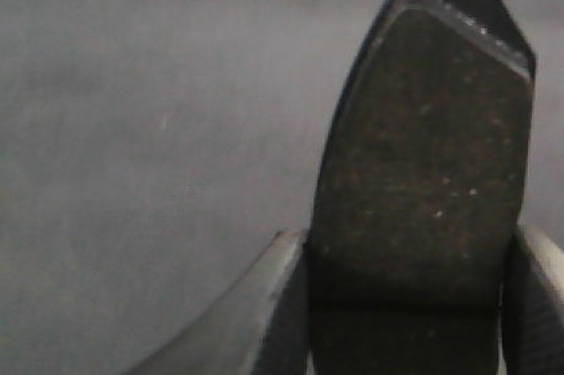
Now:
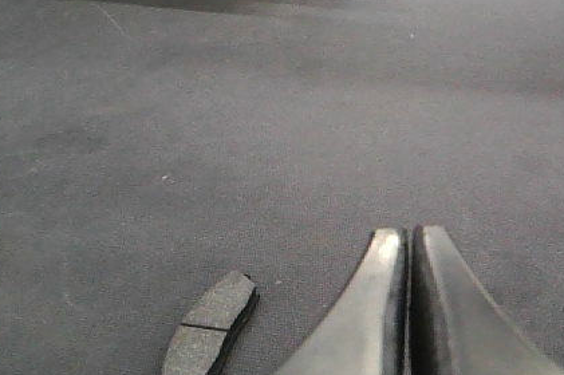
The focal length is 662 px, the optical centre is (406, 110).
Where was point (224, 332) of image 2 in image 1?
hidden
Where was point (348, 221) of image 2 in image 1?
hidden
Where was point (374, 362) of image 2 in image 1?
on the gripper
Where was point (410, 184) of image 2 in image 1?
hidden
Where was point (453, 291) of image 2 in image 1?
on the gripper
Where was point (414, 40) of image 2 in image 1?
out of view
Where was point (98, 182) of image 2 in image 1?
[94, 130]
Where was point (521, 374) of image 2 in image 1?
on the gripper
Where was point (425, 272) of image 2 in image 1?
on the gripper
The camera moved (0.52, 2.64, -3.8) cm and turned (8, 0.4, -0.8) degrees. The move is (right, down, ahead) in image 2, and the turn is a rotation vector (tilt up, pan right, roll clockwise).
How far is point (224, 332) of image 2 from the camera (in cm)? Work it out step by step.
Match in image 1: hidden, so can't triangulate
Estimated depth ≈ 42.0 cm
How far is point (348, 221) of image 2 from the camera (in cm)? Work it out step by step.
Match in image 1: hidden, so can't triangulate
Estimated depth ≈ 53.8 cm
